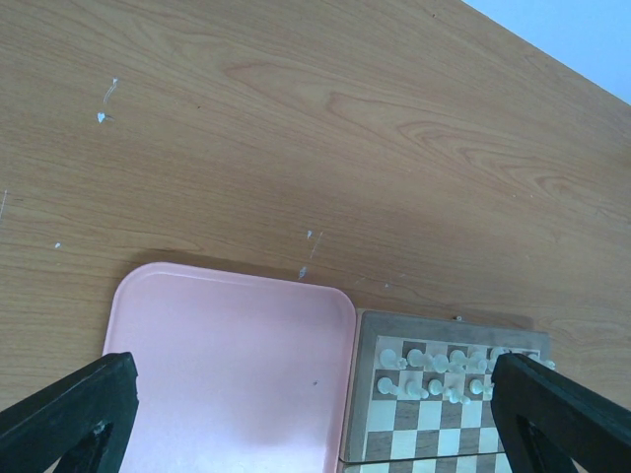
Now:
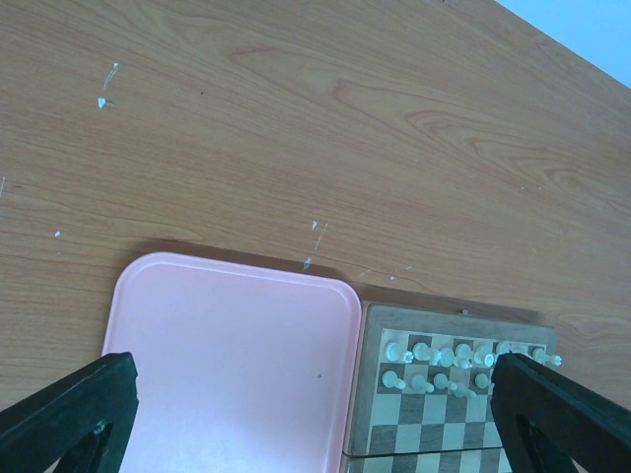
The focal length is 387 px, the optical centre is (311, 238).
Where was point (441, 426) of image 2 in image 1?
[436, 432]
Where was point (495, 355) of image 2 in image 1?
[490, 359]
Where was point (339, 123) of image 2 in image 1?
[333, 135]
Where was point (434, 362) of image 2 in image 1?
[428, 368]
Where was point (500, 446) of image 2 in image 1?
[496, 451]
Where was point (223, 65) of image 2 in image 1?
[219, 80]
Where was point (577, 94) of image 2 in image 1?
[566, 103]
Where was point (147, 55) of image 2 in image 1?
[145, 71]
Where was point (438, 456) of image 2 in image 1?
[433, 462]
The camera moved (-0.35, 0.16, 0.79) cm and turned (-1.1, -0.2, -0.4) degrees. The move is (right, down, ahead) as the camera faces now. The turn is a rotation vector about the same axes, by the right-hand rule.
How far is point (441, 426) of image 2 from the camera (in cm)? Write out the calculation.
In image 1: (436, 432)
Lens distortion: small
Corrected for the turn = (436, 432) rotated by (1.1, 0.2, 0.4) degrees = (435, 424)
Parallax in x = 435 - 441 = -6 px, too small to triangulate
Depth ≈ 40.3 cm
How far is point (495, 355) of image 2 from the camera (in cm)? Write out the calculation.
In image 1: (490, 359)
Lens distortion: small
Corrected for the turn = (490, 359) rotated by (1.1, 0.2, 0.4) degrees = (490, 352)
Parallax in x = 490 - 495 = -5 px, too small to triangulate
Depth ≈ 43.1 cm
